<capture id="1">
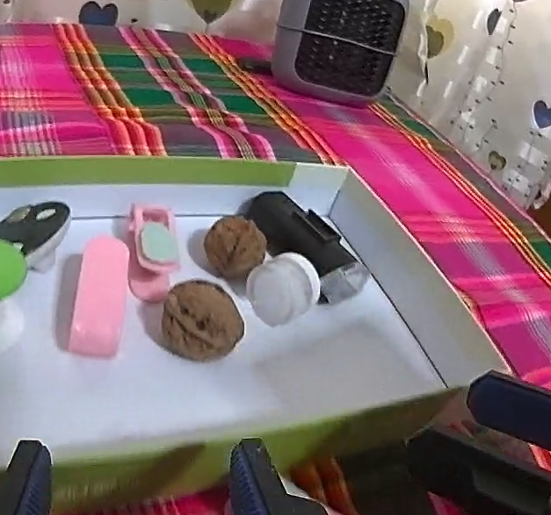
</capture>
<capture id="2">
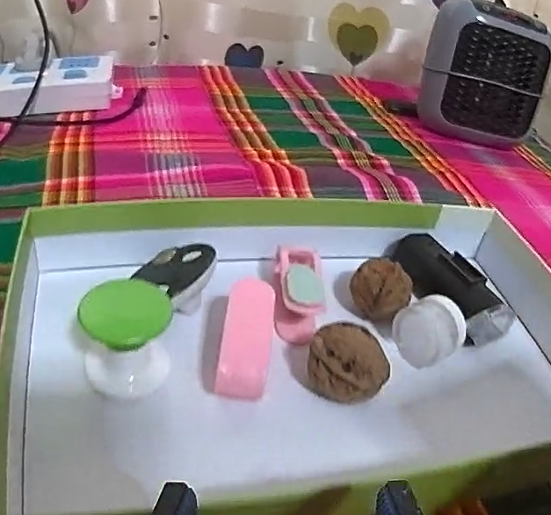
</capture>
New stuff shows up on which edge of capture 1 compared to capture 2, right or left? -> Right
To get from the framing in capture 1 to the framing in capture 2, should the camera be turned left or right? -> Left
